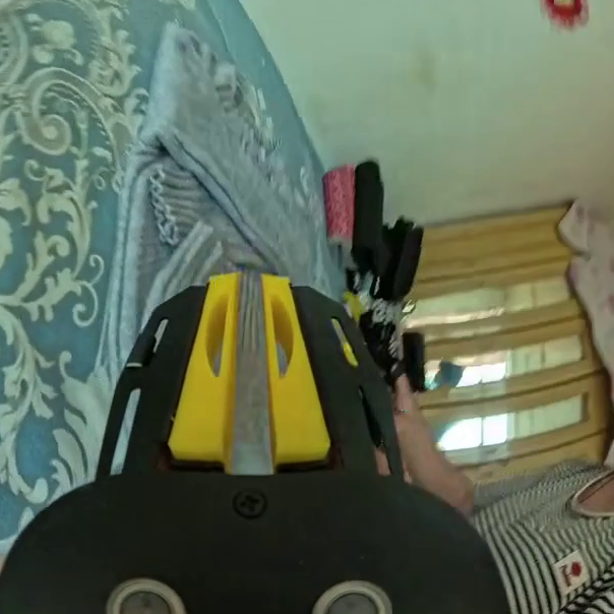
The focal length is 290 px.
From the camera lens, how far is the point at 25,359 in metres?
0.105

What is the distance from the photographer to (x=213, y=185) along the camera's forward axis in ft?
0.907

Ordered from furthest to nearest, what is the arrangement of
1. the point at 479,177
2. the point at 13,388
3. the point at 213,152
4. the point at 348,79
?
the point at 479,177 > the point at 348,79 > the point at 213,152 > the point at 13,388

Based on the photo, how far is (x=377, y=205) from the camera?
1.150m

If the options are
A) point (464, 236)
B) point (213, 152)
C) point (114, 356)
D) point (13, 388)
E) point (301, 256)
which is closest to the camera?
point (13, 388)

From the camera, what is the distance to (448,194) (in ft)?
5.254

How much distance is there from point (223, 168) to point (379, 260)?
3.073 ft

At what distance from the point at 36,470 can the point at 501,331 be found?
217.0 centimetres

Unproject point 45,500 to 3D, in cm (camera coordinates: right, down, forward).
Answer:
(-14.1, 11.8, 9.4)

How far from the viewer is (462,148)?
1.208m

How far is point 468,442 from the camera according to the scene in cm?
164.8

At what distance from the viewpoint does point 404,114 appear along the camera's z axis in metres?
1.010

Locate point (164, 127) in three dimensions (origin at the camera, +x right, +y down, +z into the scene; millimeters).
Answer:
(-120, -160, 199)

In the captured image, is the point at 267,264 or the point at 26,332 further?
the point at 267,264

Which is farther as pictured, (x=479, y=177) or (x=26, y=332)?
(x=479, y=177)

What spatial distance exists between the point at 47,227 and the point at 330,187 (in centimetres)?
115.7

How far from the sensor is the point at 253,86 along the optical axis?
20.42 inches

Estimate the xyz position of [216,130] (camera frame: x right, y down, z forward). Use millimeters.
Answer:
(-108, -225, 307)

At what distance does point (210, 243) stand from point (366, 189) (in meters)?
1.014

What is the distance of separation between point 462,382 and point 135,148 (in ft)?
6.762

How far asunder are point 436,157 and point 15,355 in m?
1.635

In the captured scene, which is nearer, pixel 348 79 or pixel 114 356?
pixel 114 356

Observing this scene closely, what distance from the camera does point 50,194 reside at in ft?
0.410
